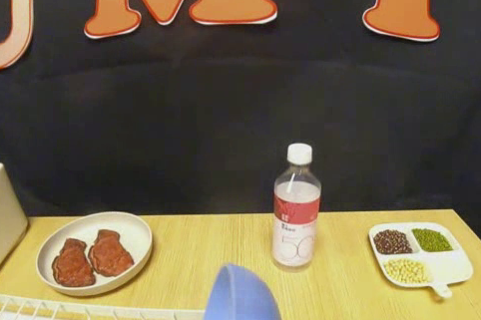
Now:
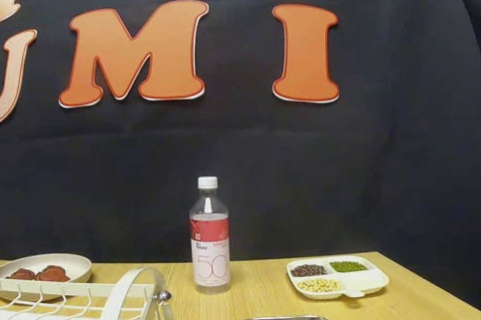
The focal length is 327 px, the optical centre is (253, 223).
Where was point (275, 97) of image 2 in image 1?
[365, 28]
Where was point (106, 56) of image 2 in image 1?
out of view
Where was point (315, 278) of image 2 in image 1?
[401, 258]
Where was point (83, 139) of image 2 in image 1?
[122, 73]
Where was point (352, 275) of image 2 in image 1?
[438, 258]
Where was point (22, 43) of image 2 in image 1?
out of view
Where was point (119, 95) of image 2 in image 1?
[163, 19]
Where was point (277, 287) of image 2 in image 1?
[361, 263]
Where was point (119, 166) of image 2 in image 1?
[170, 104]
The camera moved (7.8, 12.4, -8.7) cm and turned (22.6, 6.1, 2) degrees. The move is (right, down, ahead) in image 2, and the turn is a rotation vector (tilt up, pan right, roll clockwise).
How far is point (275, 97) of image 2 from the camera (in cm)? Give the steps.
Match in image 1: (365, 28)
Lens distortion: too large to triangulate
Estimated depth ≈ 65.6 cm
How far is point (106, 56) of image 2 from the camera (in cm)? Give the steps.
Match in image 1: out of view, so can't triangulate
Estimated depth ≈ 60.5 cm
